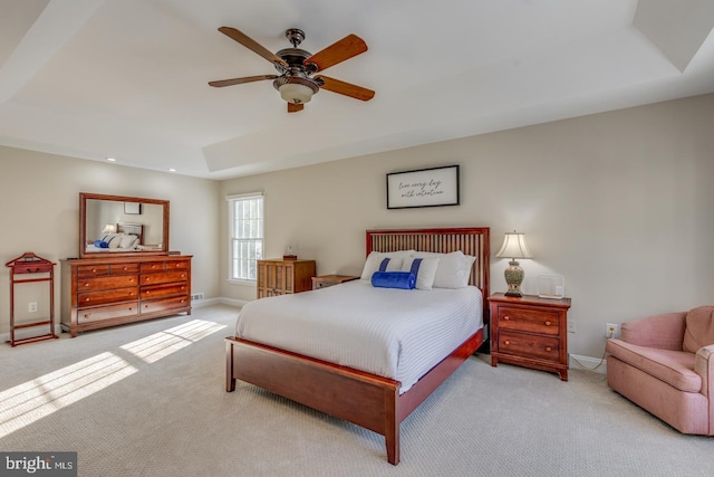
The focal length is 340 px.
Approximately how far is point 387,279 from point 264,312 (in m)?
1.41

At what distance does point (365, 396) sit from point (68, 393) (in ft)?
8.31

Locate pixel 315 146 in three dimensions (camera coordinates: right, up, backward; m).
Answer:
(-0.54, 1.19, -4.42)

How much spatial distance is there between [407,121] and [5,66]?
3.30 meters

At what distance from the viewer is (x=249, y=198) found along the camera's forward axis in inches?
244

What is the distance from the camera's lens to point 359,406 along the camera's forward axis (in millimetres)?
2070

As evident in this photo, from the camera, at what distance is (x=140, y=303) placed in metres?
4.96

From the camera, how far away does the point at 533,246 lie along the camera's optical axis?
354cm

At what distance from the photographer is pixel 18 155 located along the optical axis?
4.25m

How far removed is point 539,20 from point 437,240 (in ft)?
7.66

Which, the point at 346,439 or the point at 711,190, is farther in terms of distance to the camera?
the point at 711,190

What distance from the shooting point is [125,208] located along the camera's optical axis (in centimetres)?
513

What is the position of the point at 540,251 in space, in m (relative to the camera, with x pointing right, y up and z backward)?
(1.90, -0.14, -3.51)

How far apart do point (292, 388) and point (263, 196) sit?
4.15m

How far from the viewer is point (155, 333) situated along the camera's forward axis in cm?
453

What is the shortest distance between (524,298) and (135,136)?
526 cm

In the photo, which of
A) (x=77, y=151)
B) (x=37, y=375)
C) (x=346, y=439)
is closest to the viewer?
(x=346, y=439)

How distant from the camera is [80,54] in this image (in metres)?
2.72

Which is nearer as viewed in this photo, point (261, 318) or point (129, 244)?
point (261, 318)

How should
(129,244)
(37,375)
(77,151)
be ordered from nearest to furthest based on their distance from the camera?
(37,375) → (77,151) → (129,244)

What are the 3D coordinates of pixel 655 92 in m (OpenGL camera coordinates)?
(2.44, 1.19, -2.77)

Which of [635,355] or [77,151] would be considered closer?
[635,355]

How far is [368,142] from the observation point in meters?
4.14
